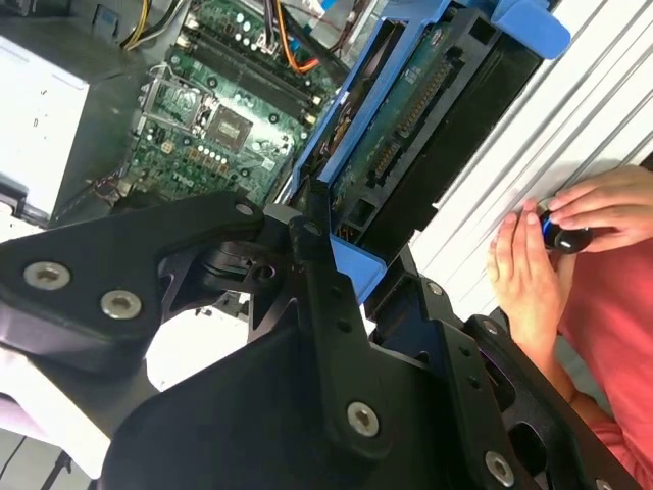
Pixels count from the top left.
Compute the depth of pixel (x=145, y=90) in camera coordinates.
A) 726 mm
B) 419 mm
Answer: B
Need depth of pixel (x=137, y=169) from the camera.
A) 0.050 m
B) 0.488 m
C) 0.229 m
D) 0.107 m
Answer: B
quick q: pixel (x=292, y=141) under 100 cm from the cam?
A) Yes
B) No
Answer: A
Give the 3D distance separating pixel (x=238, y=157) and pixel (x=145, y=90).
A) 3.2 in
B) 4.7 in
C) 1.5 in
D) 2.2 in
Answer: B
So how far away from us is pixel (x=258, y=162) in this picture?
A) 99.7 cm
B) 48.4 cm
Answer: B
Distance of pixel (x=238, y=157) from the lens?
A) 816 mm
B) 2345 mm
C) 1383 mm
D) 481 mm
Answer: D
